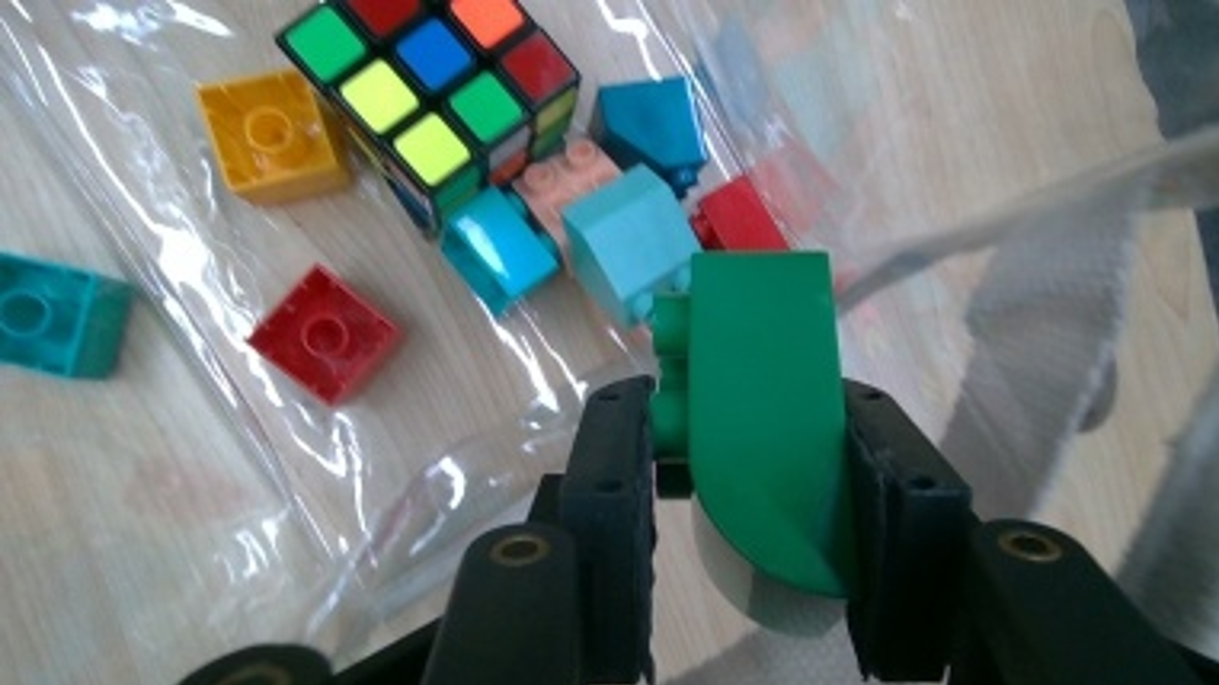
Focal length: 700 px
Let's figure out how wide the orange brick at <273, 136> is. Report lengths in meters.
0.033 meters.

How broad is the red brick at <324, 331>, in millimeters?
33 millimeters.

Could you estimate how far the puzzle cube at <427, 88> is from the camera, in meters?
0.183 meters.

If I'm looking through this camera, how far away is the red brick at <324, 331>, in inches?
8.4 inches.

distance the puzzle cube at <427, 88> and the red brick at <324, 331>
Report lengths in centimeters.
8.1 centimeters.

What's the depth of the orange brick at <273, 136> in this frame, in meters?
0.210 meters.

